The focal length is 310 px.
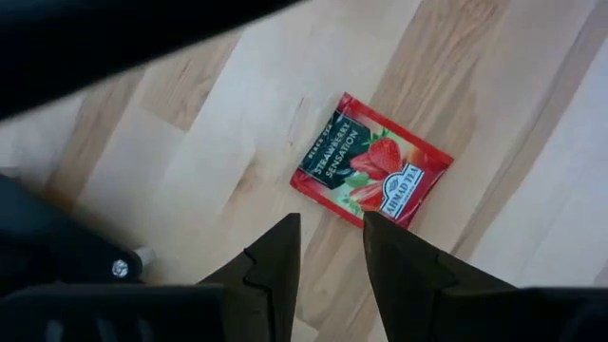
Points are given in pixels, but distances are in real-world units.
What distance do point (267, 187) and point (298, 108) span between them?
0.172ft

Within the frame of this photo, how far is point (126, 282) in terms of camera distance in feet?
0.57

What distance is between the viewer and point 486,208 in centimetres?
18.3

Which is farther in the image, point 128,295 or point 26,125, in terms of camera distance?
point 26,125

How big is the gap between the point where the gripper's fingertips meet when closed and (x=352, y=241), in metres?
0.09

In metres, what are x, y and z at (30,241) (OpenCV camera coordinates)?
(-0.163, 0.040, 0.181)

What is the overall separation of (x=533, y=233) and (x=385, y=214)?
9.0 cm

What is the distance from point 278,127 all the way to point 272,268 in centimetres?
13.4

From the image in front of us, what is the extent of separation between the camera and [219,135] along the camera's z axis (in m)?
0.19

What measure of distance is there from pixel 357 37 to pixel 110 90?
16.1cm

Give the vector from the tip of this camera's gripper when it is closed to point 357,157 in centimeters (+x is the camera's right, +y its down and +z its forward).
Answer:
(2.1, -2.9, 7.3)

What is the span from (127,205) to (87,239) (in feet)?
0.10

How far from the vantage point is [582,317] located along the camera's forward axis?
0.04 meters

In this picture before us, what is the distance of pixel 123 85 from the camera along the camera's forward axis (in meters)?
0.20

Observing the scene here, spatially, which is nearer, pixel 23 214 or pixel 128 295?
pixel 128 295

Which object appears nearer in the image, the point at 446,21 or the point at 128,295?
the point at 128,295

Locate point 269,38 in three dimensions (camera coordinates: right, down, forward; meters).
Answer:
(-0.023, -0.084, 0.190)

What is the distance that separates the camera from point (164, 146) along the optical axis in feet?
0.64

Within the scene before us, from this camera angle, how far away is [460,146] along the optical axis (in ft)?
0.60

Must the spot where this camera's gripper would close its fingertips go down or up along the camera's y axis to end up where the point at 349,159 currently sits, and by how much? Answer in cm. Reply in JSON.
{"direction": "up", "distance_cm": 2.8}

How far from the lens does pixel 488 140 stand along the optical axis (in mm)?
182

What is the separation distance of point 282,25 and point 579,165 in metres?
0.20

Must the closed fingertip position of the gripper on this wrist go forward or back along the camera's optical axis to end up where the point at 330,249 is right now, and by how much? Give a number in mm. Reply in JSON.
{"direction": "forward", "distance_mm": 81}

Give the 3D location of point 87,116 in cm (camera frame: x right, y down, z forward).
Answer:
(-14.3, -3.8, 19.9)

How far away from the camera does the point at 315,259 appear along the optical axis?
191 millimetres

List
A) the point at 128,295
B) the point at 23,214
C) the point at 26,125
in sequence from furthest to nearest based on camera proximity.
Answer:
the point at 26,125, the point at 23,214, the point at 128,295

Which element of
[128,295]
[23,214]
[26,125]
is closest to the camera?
[128,295]
